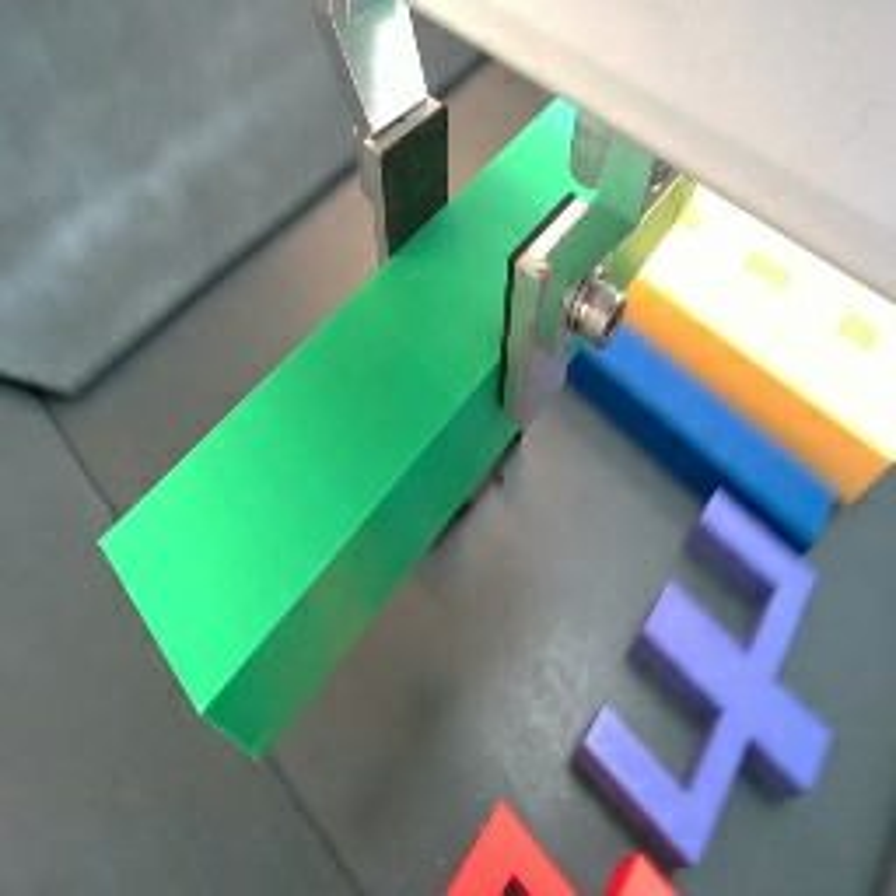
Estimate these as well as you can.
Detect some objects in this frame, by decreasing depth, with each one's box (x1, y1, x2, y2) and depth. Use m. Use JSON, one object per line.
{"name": "yellow block", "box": [626, 189, 896, 504], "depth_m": 0.375}
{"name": "blue block", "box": [570, 329, 836, 550], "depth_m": 0.370}
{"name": "purple puzzle piece", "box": [578, 490, 830, 864], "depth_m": 0.306}

